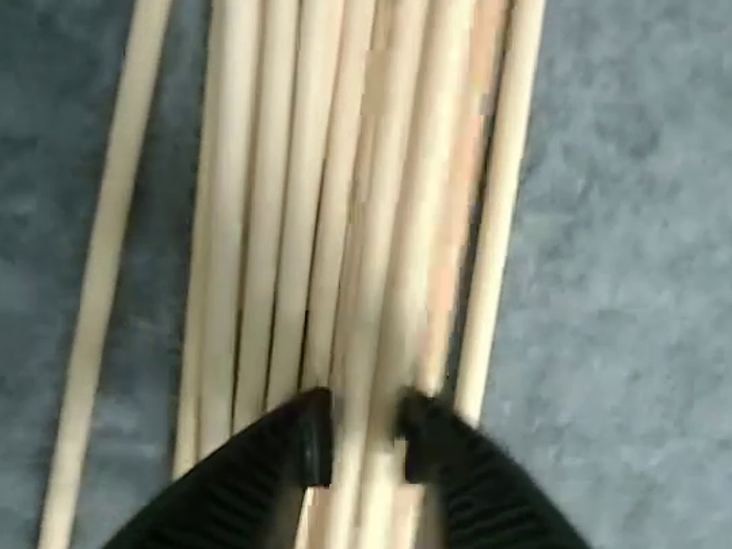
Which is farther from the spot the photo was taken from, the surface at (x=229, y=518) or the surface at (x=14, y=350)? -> the surface at (x=14, y=350)
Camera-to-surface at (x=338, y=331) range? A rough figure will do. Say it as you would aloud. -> twelve centimetres
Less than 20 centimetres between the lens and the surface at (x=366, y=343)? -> yes
